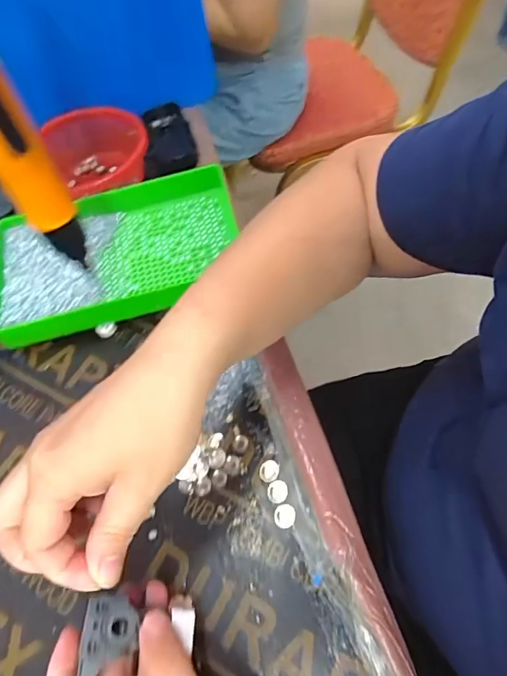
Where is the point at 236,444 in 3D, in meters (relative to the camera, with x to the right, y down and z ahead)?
(-0.015, 0.089, 0.355)

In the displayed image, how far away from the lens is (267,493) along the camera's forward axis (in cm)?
33.5

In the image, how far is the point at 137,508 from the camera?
0.217m

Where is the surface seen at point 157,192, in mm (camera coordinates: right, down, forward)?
(-105, -157, 472)

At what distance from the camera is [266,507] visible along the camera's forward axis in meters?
0.332

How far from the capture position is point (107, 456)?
0.206 meters

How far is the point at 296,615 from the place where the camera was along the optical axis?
0.962ft

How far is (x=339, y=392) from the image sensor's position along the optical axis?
559mm

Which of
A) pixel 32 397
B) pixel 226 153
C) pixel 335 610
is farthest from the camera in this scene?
pixel 226 153

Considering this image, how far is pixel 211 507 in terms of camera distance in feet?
1.093

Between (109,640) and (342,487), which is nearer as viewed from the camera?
(109,640)

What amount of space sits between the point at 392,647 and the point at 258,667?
3.49 inches

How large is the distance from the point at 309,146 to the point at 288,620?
2.984 feet

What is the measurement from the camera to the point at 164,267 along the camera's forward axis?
0.437 metres

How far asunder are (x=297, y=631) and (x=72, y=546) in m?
0.167

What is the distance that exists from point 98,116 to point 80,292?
23.3cm

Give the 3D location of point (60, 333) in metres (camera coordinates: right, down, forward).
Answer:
(-0.182, -0.003, 0.408)

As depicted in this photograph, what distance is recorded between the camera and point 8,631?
30.3 centimetres

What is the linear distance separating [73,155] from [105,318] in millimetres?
277

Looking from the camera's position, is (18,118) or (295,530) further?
(295,530)

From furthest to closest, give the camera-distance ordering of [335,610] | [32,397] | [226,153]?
[226,153] → [32,397] → [335,610]

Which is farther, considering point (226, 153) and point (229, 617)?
point (226, 153)

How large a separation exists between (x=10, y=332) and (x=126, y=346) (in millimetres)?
101
